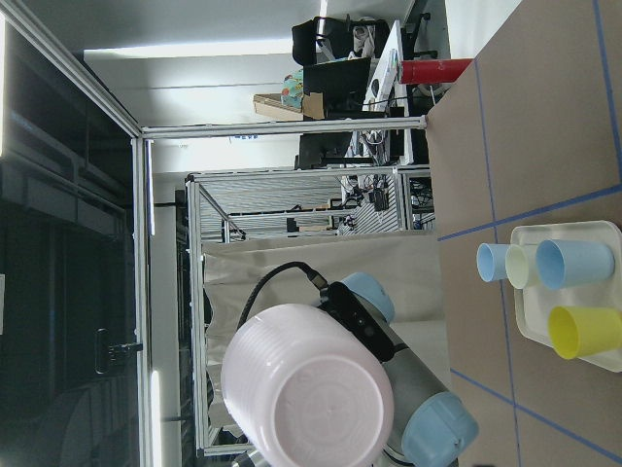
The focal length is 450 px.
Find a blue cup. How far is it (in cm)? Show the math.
Location: (569, 263)
Opposite edges: (571, 240), (579, 285)
Apparent size = sqrt((579 - 571)**2 + (285 - 240)**2) = 46 px
True size ~ 6.3 cm
Distance from the camera = focal length * true size / apparent size = 450 * 6.3 / 46 = 61.6 cm
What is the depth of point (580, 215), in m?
0.721
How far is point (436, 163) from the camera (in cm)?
137.9
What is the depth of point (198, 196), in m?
2.010
